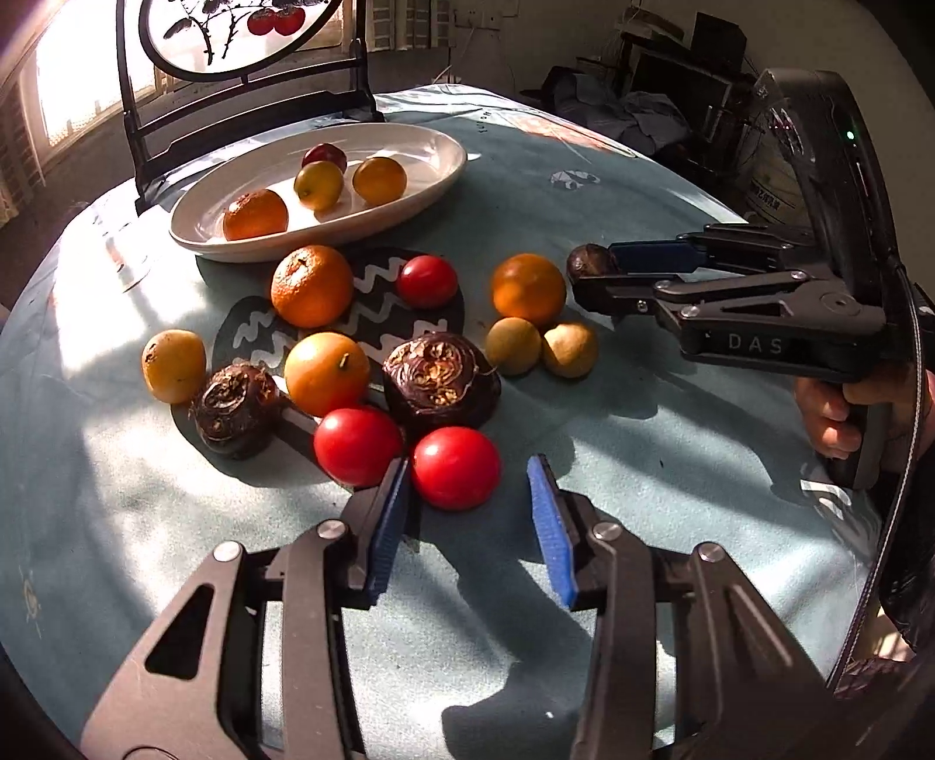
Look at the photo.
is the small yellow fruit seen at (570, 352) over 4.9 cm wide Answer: No
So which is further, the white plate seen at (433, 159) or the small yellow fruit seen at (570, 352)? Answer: The white plate
